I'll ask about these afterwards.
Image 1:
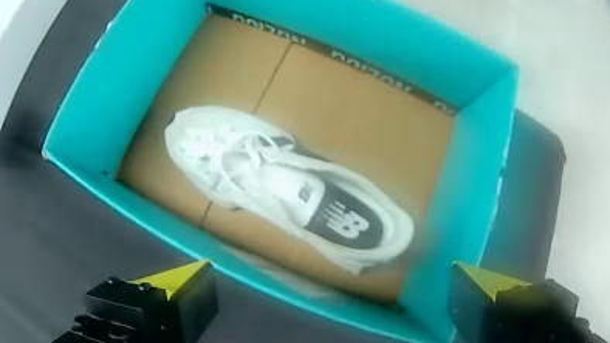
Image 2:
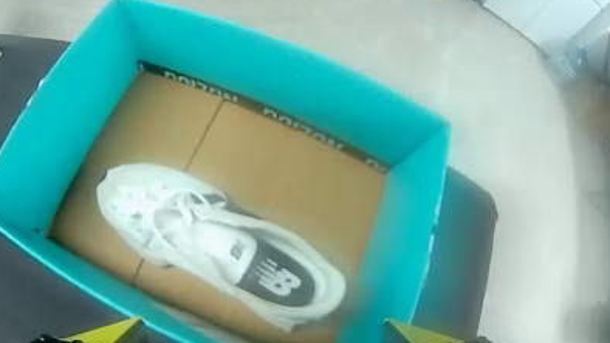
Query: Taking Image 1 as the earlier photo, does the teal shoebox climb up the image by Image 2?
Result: no
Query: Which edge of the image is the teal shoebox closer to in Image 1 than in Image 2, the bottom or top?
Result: top
